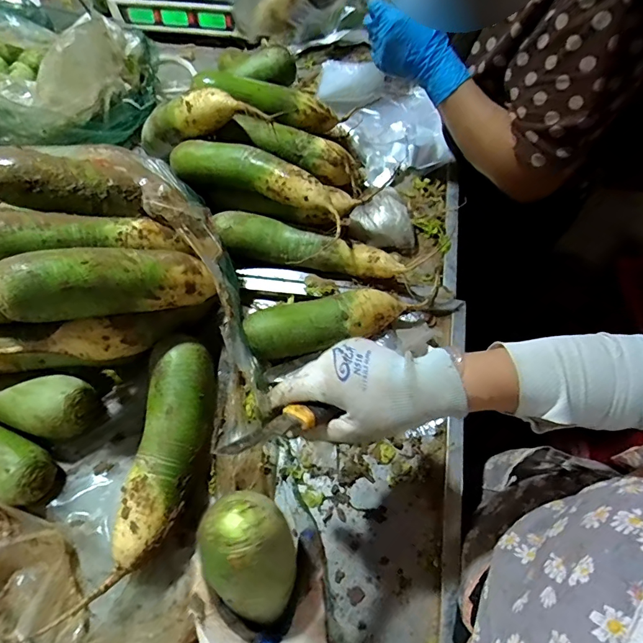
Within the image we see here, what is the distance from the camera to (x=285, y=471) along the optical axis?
20.25 inches

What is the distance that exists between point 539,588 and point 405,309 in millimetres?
359

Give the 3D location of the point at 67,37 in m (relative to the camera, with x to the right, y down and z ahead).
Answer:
(-0.403, -0.450, 0.684)

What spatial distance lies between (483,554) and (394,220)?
17.05 inches

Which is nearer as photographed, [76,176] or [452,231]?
[76,176]

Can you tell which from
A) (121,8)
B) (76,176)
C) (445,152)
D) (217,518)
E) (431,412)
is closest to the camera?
(217,518)

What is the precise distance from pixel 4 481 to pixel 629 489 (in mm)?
572

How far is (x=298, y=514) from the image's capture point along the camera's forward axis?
1.610 ft

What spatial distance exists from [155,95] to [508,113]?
613mm

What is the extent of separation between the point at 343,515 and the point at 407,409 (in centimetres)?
23.5

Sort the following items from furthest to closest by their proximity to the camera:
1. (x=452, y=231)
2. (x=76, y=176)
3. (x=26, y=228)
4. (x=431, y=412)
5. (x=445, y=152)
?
(x=445, y=152)
(x=452, y=231)
(x=76, y=176)
(x=26, y=228)
(x=431, y=412)

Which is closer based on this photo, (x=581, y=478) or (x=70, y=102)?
(x=581, y=478)

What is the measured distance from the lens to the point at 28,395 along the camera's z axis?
0.508 meters

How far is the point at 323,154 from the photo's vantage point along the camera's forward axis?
2.095ft

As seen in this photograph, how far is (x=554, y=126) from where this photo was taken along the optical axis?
49.2 cm

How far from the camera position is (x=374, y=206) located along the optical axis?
2.160 ft

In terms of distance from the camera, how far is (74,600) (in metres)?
0.458

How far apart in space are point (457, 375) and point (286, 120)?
537 mm

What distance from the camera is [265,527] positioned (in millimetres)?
257

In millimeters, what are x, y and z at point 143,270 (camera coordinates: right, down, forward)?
(-191, -54, 462)

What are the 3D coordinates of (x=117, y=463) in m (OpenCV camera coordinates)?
(-0.250, 0.175, 0.528)

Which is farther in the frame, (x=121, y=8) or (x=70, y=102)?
(x=121, y=8)

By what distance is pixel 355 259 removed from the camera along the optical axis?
1.947ft
